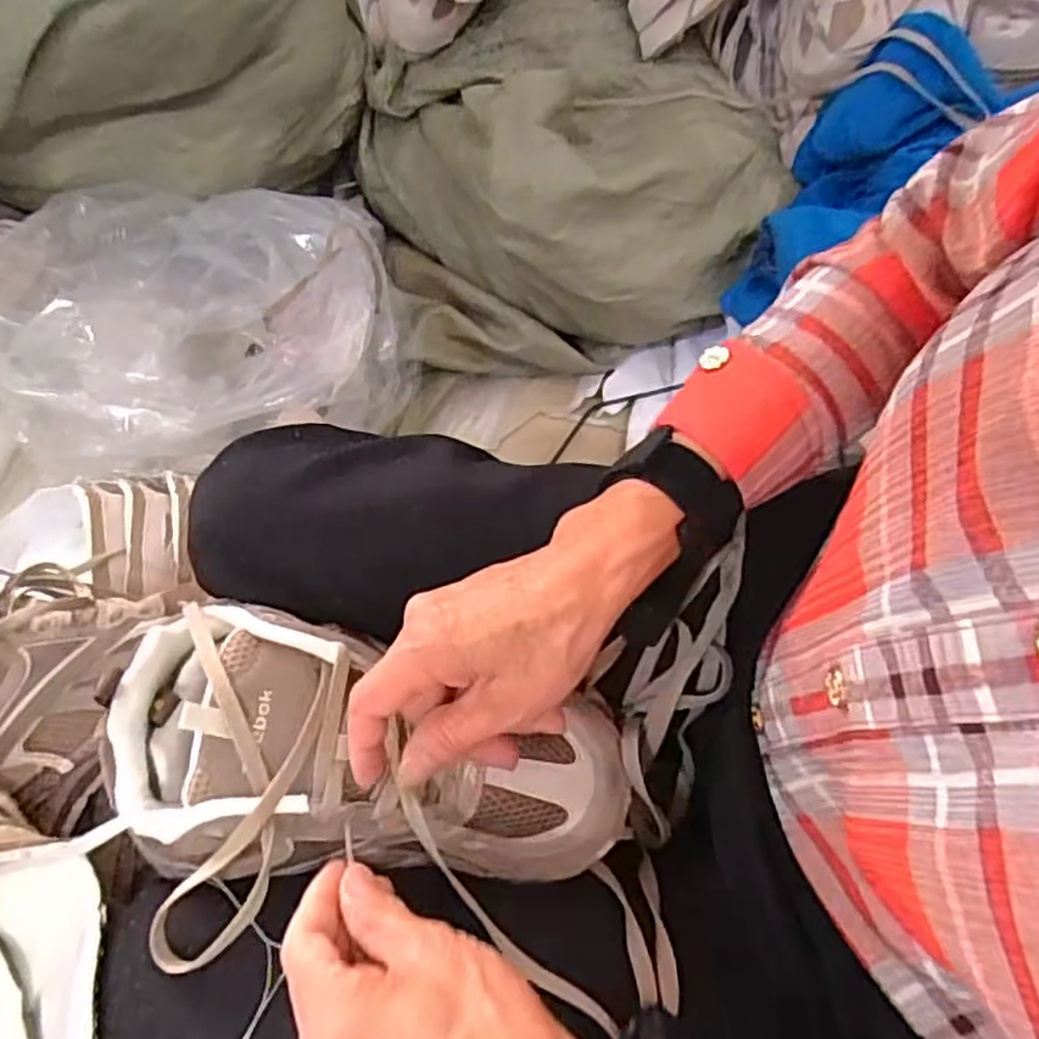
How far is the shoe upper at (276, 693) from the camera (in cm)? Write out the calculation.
Opposite edges: (106, 739), (620, 743)
Actual span ≈ 23.5 cm
Span in pixels = √((620 - 106)² + (743 - 739)²) = 514 px
Focal length ≈ 780 px
Depth = focal length · actual span / span in pixels = 780 · 23.5 / 514 = 35.7 cm
